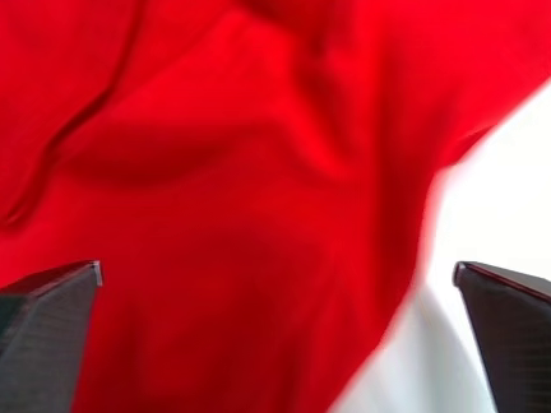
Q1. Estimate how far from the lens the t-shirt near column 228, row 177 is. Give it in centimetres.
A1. Its depth is about 14.8 cm.

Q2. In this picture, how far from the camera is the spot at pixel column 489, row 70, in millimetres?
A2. Depth: 144 mm.

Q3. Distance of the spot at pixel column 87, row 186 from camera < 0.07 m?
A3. No

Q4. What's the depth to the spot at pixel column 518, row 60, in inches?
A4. Estimated at 5.7 in.

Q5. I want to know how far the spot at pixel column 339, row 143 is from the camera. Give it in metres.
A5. 0.142 m.

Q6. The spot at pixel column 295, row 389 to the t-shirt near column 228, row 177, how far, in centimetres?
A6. I get 6.2 cm.

